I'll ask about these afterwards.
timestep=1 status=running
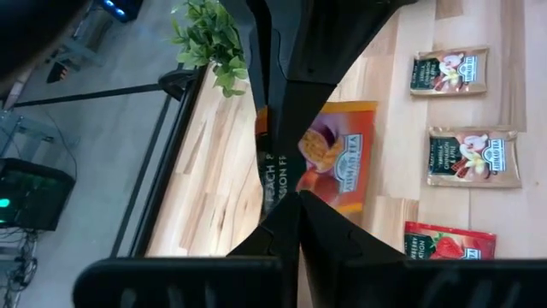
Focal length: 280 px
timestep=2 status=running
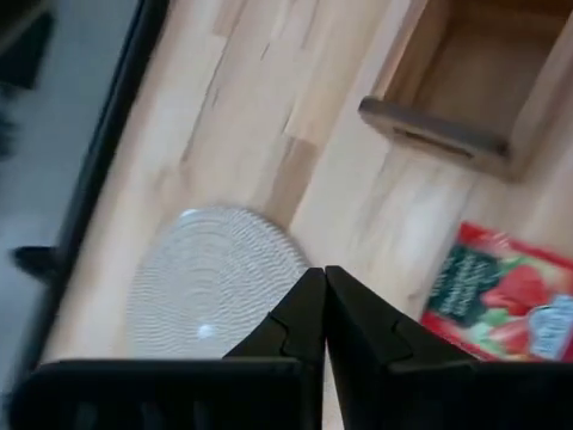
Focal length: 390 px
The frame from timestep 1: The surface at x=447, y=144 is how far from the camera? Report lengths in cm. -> 29.0 cm
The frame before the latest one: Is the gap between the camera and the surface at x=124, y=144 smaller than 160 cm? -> nope
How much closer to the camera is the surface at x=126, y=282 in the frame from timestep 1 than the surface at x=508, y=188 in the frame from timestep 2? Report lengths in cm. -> 17.2 cm
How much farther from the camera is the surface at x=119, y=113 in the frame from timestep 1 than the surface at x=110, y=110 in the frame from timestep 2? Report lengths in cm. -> 213.7 cm
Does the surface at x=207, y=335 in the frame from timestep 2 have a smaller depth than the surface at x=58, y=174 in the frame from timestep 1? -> yep
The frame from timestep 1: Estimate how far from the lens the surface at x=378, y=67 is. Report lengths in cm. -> 36.7 cm
